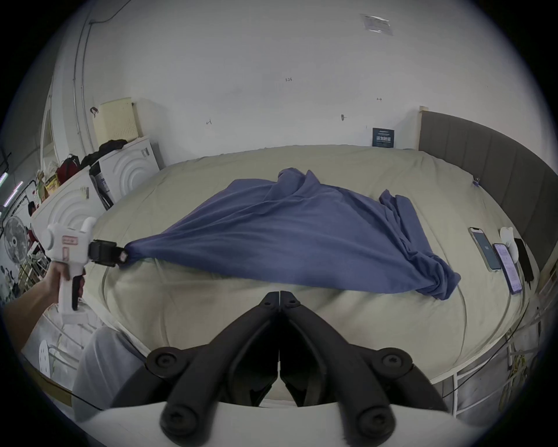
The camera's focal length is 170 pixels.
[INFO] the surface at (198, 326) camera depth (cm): 19
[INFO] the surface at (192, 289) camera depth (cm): 24
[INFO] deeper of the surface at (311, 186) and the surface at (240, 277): surface at (311, 186)
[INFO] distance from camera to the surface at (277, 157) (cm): 78
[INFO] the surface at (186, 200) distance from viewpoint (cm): 52
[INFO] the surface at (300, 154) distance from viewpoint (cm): 78
